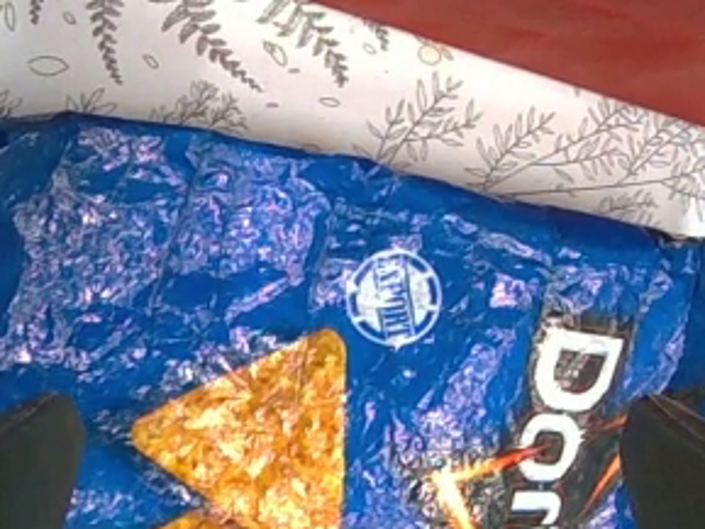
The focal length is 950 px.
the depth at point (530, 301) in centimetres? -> 29.4 cm
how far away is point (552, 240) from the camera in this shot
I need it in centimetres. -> 29.6 cm
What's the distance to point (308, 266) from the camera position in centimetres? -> 27.8 cm
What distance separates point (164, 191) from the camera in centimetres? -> 25.7 cm
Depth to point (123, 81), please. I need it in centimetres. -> 28.3 cm
